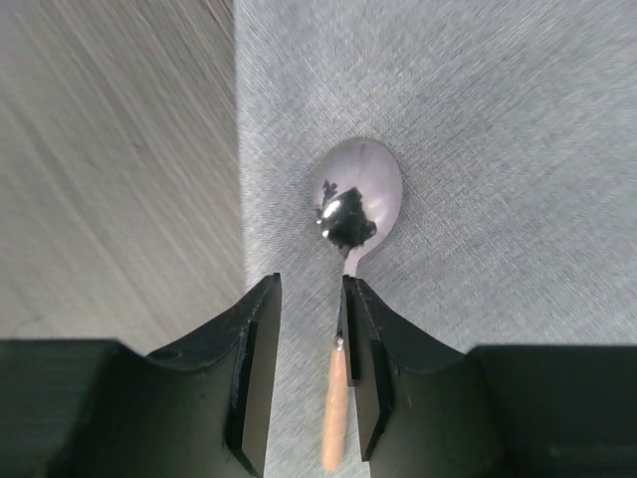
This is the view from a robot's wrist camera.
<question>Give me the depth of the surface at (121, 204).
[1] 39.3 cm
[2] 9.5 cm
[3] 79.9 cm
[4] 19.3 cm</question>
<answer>4</answer>
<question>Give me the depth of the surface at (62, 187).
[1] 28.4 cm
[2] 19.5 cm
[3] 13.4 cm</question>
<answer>2</answer>
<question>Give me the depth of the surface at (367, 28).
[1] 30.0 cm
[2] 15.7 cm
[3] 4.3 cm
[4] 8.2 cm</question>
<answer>2</answer>
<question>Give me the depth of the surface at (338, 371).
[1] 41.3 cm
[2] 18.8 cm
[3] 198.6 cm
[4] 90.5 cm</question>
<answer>2</answer>
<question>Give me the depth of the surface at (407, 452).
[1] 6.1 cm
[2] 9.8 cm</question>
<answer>1</answer>
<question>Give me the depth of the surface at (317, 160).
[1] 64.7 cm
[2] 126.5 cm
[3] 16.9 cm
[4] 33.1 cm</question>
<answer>3</answer>
